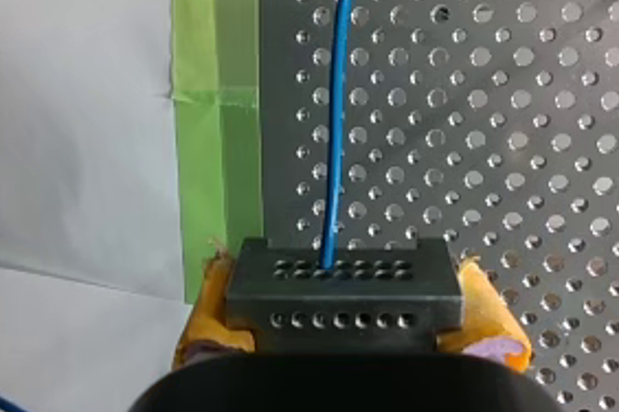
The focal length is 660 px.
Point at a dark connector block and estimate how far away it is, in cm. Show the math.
Position in the image: (372, 305)
Endpoints: (227, 295), (459, 295)
Span in the image = 459 − 227 = 232 px
True span ≈ 4.2 cm
Distance from the camera = focal length × true span / span in the image = 660 × 4.2 / 232 = 11.9 cm
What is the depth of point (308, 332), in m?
0.122
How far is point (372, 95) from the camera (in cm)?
33.7
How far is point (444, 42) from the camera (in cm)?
32.2
